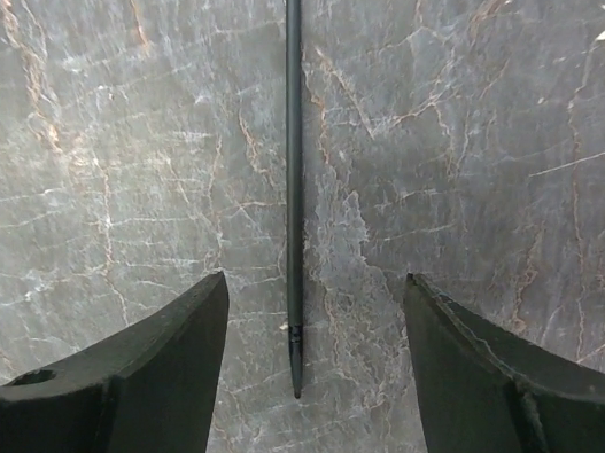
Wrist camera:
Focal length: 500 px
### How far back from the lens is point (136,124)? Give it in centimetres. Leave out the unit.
17.0

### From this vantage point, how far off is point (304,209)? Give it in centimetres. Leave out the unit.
18.3

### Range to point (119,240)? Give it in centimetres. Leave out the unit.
18.3

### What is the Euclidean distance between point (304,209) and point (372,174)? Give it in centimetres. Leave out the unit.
2.8

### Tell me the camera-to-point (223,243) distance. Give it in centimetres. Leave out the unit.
18.6

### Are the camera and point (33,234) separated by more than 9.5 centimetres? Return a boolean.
true

